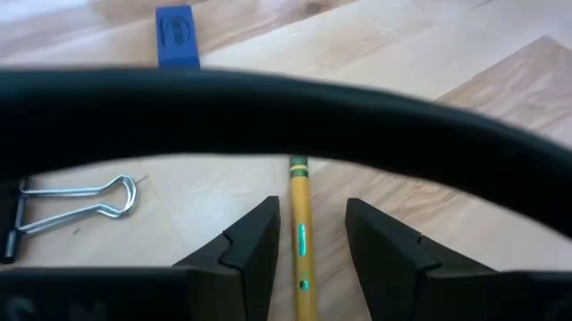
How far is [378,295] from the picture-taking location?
0.079 meters

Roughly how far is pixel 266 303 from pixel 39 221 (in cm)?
8.8

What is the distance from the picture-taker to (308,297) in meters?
0.093

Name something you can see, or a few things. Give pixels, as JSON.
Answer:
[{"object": "green band", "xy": [300, 241]}]

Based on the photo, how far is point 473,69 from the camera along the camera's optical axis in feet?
0.514

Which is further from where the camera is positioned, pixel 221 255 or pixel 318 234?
pixel 318 234

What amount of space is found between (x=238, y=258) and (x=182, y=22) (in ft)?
0.397

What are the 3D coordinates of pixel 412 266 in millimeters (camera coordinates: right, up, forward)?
(26, -22, 61)

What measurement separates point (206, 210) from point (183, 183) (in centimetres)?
1.5

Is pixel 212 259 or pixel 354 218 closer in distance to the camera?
pixel 212 259

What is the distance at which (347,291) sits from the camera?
0.101 metres

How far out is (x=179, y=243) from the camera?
0.345 feet

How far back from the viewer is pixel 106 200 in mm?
111

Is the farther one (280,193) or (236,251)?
(280,193)

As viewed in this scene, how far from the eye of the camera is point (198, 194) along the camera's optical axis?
4.49 inches

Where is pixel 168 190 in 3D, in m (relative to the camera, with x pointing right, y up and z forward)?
(-0.047, -0.011, 0.114)

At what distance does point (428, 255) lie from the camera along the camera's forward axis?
6.4cm

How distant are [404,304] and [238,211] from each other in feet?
0.220
